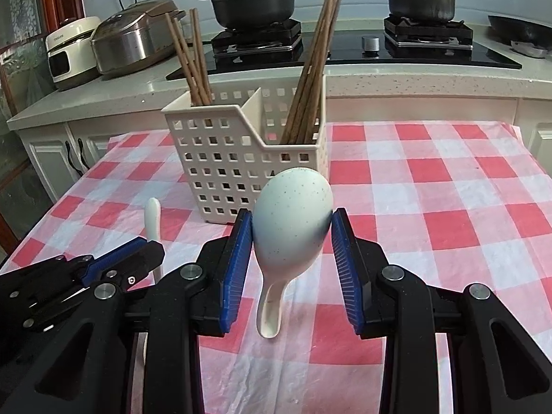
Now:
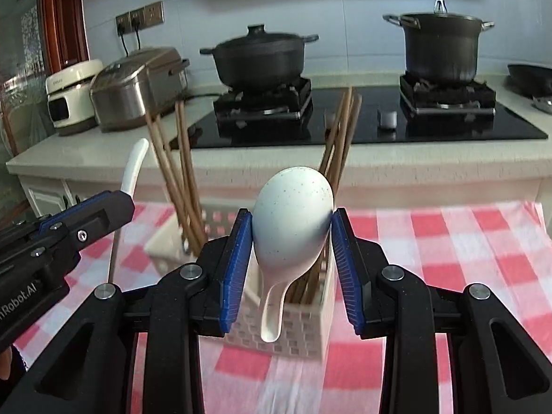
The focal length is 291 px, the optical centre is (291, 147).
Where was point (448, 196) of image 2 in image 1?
[428, 109]
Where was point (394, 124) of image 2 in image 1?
[376, 48]
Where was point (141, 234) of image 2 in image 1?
[145, 154]
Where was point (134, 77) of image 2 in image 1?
[134, 24]
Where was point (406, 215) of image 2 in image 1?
[390, 124]
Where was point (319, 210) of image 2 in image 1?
moved
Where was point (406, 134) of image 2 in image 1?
[388, 58]
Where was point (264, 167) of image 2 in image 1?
[258, 79]
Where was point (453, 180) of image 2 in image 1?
[431, 92]
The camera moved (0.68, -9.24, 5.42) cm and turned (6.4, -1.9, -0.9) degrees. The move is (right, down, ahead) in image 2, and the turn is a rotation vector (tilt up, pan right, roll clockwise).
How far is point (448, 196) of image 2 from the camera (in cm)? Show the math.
In image 1: (428, 109)
Lens distortion: too large to triangulate
Depth ≈ 42.6 cm
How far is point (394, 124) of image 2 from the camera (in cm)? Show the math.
In image 1: (376, 48)
Lens distortion: too large to triangulate
Depth ≈ 50.5 cm
